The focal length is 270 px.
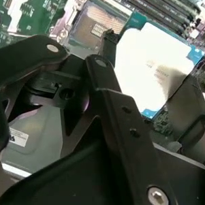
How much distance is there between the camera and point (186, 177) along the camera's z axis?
0.085 meters

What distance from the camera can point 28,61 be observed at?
0.095 meters

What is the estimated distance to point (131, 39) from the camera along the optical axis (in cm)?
13.7

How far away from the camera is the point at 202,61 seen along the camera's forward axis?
0.316 meters

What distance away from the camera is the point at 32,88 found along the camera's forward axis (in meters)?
0.105

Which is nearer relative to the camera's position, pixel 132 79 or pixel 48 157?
pixel 132 79

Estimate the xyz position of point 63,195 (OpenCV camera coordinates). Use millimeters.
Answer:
(-9, 21, 63)

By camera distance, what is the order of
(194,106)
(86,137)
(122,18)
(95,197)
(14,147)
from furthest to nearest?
(122,18) > (14,147) > (194,106) > (86,137) > (95,197)

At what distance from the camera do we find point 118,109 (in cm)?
8.7

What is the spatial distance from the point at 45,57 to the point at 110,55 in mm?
41

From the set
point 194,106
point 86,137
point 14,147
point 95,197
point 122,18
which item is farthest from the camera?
point 122,18

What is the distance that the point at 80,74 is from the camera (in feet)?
0.365

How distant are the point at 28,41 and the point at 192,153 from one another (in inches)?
3.21

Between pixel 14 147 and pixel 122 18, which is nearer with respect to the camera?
pixel 14 147

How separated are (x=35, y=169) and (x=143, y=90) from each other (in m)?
0.130

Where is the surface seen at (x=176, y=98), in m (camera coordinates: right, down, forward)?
(0.042, -0.002, 0.150)

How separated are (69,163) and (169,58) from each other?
9.2 centimetres

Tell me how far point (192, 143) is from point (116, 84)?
47 millimetres

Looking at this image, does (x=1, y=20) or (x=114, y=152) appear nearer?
(x=114, y=152)

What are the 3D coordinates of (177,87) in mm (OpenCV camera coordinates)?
(43, -9, 150)

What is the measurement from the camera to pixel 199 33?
11.65 inches

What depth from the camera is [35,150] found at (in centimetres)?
25.9
